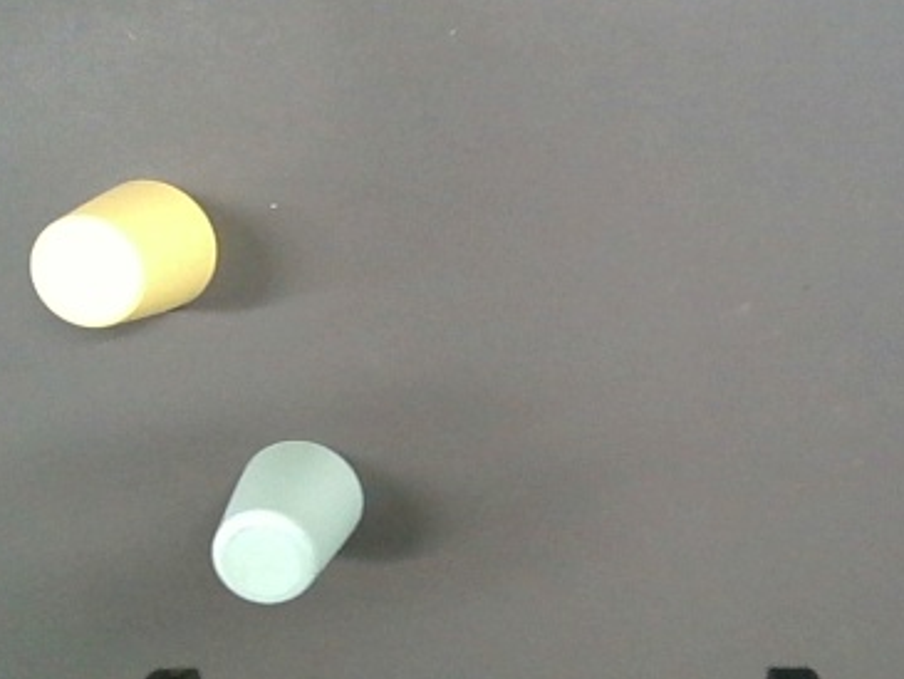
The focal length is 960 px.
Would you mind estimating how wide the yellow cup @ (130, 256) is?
I'd estimate 6.6cm.
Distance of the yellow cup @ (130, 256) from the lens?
Its depth is about 47.4cm.
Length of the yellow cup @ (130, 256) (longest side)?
Estimated 10.1cm.
